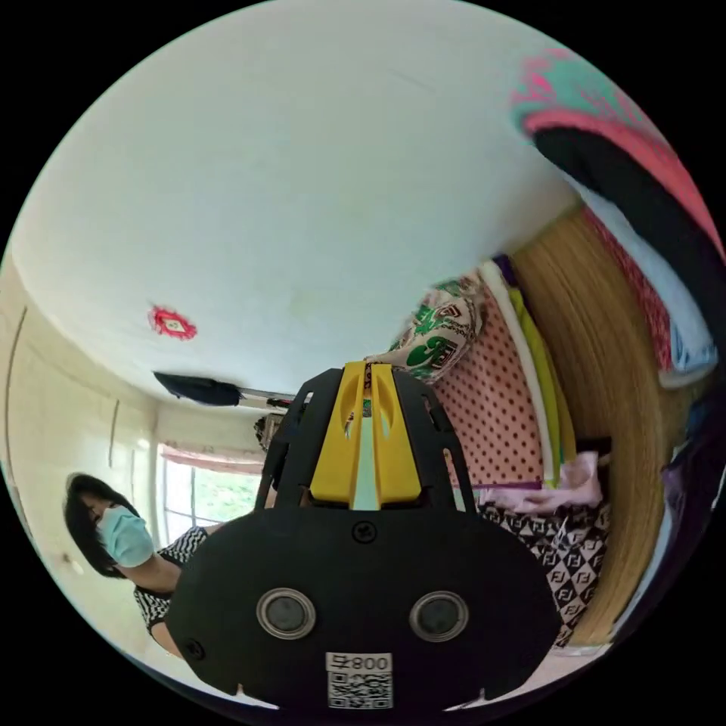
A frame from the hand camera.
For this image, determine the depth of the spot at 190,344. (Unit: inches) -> The depth is 40 in.
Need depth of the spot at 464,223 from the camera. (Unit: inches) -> It's 17 in away.
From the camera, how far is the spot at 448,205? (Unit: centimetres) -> It's roughly 39 cm from the lens.
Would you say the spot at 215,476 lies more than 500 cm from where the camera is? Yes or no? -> No
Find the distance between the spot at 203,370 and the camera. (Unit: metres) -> It's roughly 1.39 m from the lens.
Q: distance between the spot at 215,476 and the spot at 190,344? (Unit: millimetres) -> The distance is about 3336 mm.
